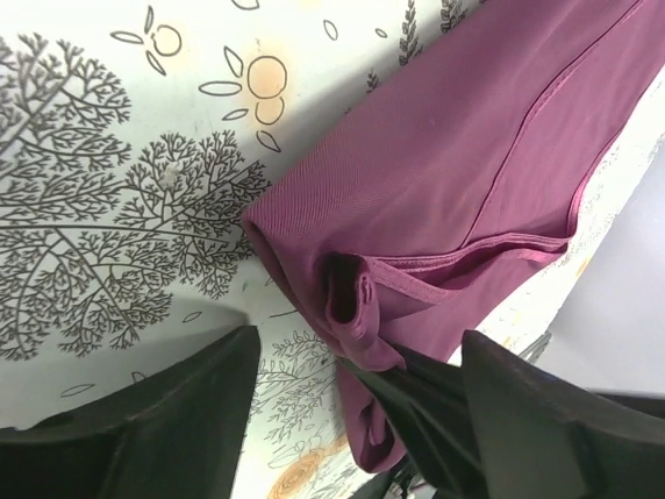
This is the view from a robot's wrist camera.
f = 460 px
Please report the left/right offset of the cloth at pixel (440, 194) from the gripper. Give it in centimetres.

3.1 centimetres to the right.

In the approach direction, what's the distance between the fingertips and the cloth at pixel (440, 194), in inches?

Approximately 2.3 inches.

